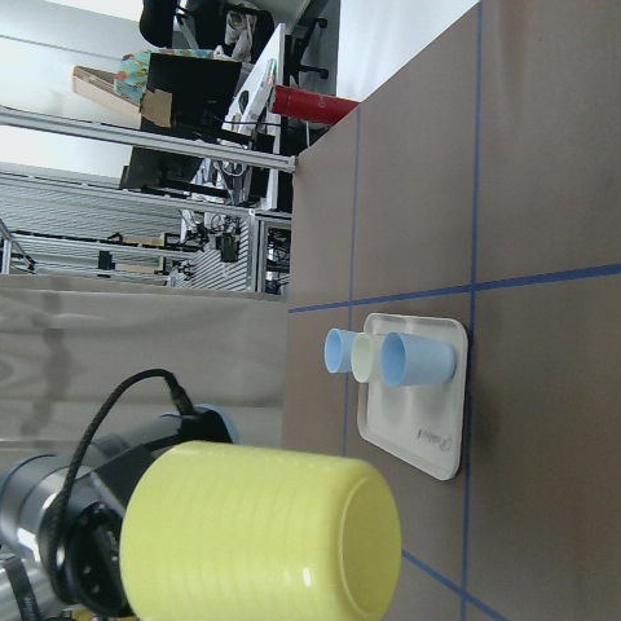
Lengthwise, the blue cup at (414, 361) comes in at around ten centimetres.
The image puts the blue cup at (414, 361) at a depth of seventy-eight centimetres.
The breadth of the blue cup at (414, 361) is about six centimetres.
